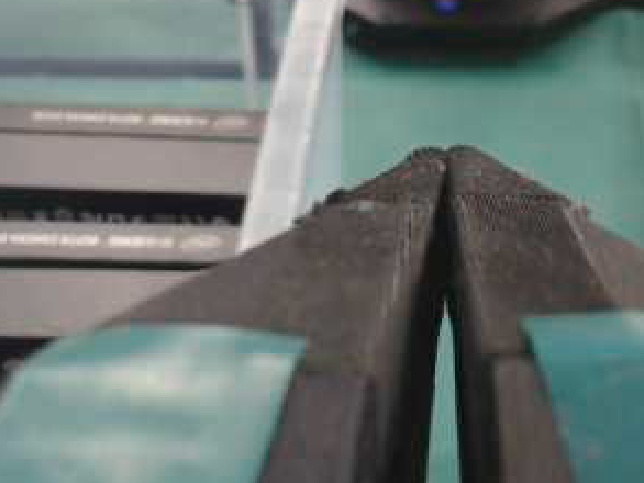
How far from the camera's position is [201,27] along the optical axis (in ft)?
1.79

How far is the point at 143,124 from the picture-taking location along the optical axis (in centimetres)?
47.5

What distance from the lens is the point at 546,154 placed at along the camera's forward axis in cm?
65.7

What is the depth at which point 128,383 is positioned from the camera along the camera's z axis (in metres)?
0.07

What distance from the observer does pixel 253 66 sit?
1.724 feet

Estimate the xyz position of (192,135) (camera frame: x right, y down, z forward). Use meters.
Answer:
(-0.044, -0.036, 0.473)

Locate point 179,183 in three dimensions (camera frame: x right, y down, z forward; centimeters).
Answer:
(-4.7, -1.9, 46.4)

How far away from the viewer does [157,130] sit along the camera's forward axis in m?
0.47

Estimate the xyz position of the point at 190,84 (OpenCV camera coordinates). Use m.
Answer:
(-0.052, -0.061, 0.549)

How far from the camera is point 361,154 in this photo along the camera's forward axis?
2.163ft

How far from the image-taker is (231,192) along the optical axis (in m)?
0.46

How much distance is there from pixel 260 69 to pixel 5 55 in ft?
0.38

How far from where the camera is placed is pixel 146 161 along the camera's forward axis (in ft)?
1.53
